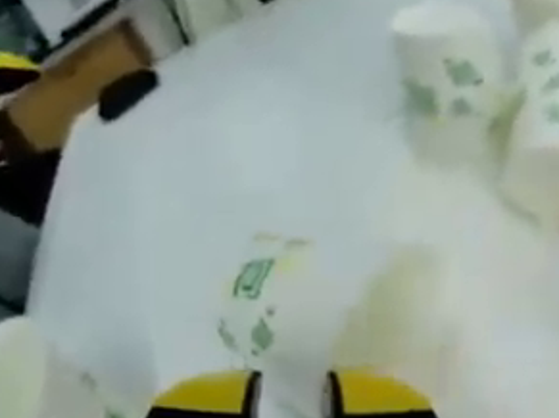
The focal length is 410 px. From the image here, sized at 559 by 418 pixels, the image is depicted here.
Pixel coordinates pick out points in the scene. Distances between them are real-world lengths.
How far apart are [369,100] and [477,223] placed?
0.145m

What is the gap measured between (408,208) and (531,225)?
6.7 centimetres

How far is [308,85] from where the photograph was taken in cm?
35.0

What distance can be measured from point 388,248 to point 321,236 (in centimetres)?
4.0

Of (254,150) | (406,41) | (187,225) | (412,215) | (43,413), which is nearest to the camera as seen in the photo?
(43,413)

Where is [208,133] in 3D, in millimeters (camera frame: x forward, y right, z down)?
(363, -65, -69)

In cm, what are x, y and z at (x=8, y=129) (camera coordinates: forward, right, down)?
(169.5, -136.4, -38.6)

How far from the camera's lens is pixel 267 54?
0.443 metres

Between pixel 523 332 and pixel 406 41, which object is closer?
pixel 523 332

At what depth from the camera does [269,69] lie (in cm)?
40.9

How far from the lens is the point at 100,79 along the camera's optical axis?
5.477 ft

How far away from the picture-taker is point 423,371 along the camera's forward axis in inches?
5.79

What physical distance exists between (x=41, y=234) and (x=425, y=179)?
364mm

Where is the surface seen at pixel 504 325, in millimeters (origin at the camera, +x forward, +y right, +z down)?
(146, 93, 49)

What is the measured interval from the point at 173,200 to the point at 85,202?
130 mm

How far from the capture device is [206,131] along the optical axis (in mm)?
367

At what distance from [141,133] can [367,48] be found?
257 millimetres

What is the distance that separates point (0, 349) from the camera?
13.0 cm

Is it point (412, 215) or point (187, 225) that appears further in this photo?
point (187, 225)

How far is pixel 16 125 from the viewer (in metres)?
1.700

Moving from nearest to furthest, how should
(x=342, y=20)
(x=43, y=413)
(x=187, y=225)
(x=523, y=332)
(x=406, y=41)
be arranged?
(x=43, y=413)
(x=523, y=332)
(x=406, y=41)
(x=187, y=225)
(x=342, y=20)

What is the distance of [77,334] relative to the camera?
0.246 m

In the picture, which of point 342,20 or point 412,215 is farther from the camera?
point 342,20
